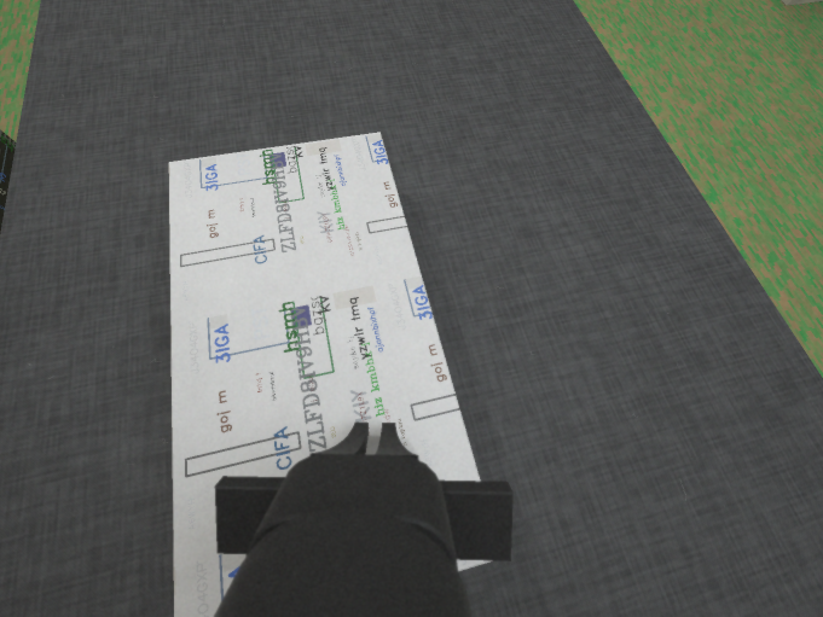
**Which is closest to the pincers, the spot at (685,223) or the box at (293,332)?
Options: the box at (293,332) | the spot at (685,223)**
the box at (293,332)

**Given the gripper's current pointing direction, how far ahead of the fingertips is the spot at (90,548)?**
1.3 centimetres.

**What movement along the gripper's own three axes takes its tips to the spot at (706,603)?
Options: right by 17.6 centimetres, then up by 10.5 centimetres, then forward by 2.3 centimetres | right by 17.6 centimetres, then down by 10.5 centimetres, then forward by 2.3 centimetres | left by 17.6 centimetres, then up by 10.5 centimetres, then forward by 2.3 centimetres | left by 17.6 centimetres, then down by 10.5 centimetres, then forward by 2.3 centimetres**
right by 17.6 centimetres, then down by 10.5 centimetres, then forward by 2.3 centimetres

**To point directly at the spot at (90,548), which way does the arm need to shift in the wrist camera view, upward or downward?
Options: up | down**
down

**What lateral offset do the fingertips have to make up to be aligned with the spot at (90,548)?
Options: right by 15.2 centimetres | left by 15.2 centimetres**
left by 15.2 centimetres

